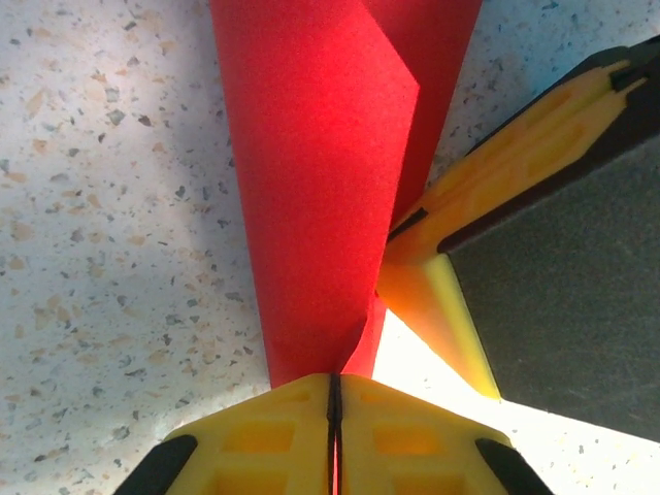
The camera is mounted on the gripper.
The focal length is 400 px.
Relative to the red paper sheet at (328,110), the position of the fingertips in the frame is lower.
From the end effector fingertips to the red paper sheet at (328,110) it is 62 millimeters.
